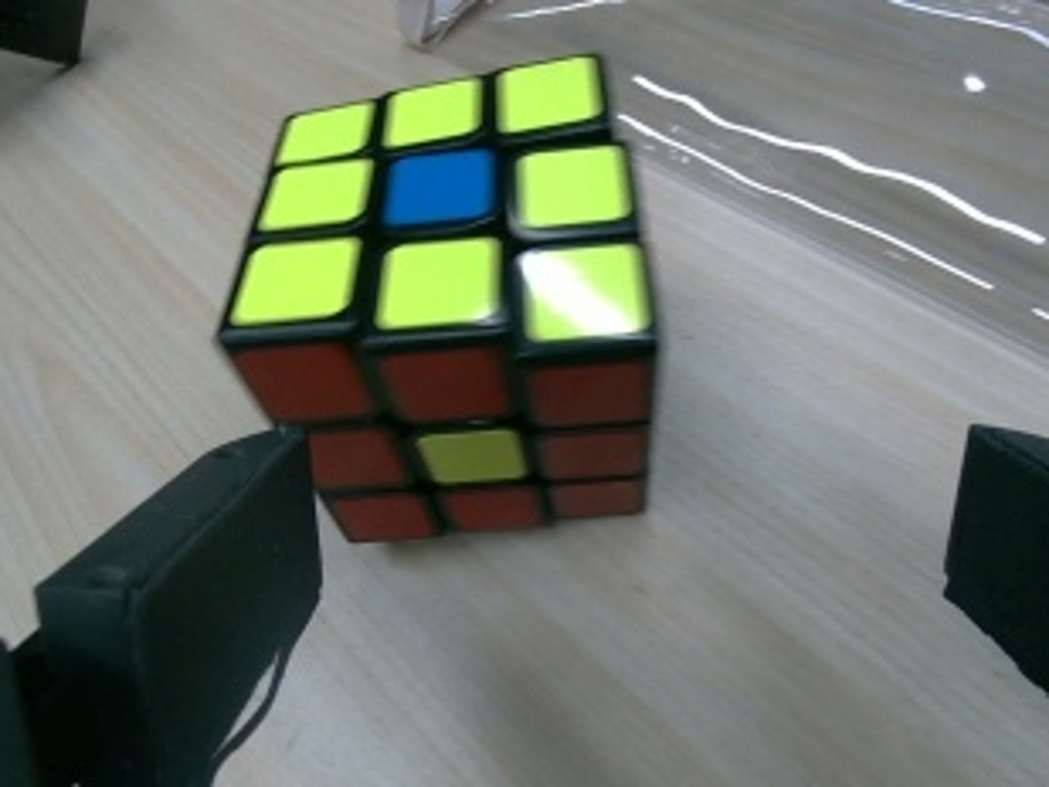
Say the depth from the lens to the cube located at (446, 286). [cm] Looks like 9.7 cm.
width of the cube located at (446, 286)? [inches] roughly 2.2 in
